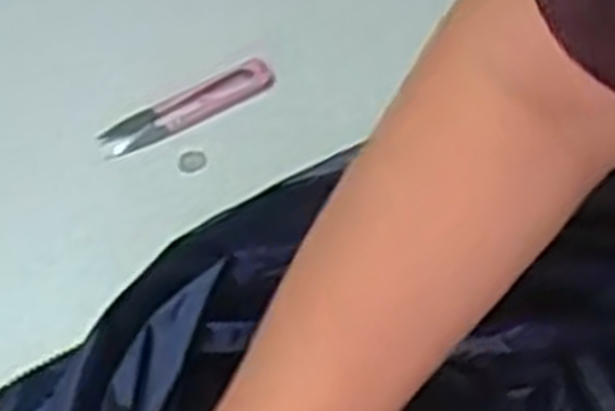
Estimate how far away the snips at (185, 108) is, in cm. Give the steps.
Opposite edges: (102, 150), (271, 70)
Real size ≈ 10.5 cm
Apparent size = √((271 - 102)² + (150 - 70)²) = 187 px
Focal length ≈ 1130 px
Depth = focal length × real size / apparent size = 1130 × 10.5 / 187 = 63.4 cm
